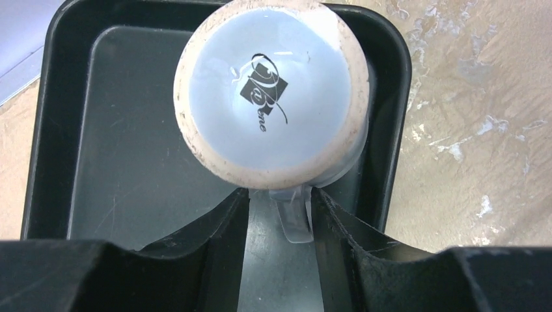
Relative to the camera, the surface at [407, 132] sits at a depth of 176 mm.
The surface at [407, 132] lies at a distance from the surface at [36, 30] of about 299 mm.
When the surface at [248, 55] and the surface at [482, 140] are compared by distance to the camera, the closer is the surface at [248, 55].
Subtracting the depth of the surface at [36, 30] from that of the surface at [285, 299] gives -40 mm.
